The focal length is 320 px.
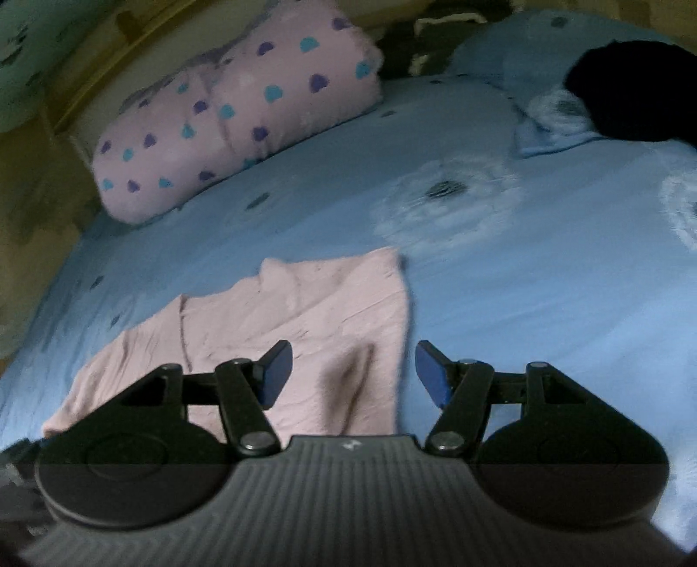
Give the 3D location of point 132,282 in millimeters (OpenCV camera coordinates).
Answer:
(-486, 23, 591)

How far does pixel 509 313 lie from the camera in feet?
0.71

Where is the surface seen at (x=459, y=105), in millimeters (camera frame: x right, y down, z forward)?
(210, -331, 558)

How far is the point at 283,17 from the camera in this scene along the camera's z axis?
59.1cm

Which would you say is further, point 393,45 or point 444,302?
point 393,45

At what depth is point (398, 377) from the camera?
0.21 meters

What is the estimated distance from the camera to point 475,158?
1.266 feet

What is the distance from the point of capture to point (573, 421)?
0.05 metres

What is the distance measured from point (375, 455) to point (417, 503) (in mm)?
14

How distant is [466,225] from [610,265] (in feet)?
0.48

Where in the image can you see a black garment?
(631, 86)

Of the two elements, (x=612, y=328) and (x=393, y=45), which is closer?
(x=612, y=328)

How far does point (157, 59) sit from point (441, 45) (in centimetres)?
111.2

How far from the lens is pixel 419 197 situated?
0.37 m

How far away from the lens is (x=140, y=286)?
549 millimetres

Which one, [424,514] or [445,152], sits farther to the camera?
[445,152]

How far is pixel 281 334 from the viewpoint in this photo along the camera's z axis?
0.29 metres

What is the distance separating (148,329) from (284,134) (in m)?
0.55
